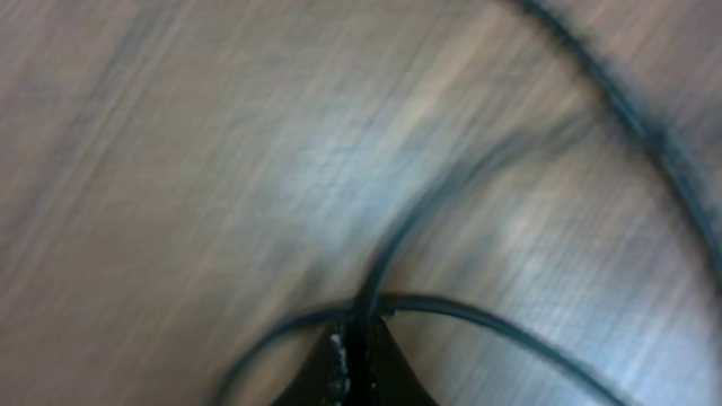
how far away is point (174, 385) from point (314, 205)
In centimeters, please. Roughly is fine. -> Straight line: 6 centimeters.
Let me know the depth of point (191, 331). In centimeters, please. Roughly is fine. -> Point (191, 331) sits about 10 centimeters away.
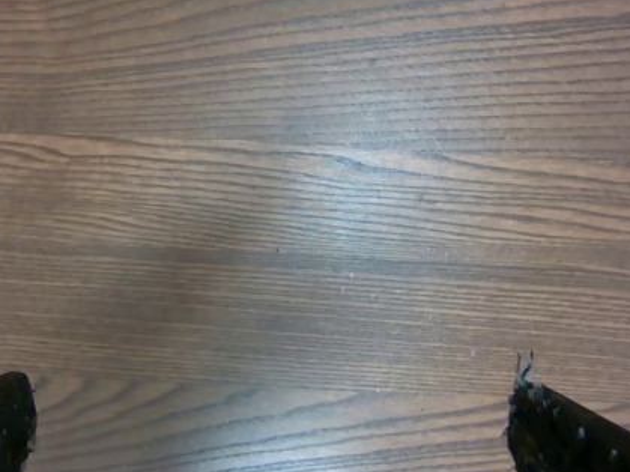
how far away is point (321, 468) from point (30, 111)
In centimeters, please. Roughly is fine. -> Straight line: 31 centimeters.
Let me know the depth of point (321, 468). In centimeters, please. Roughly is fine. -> Point (321, 468) sits about 33 centimeters away.
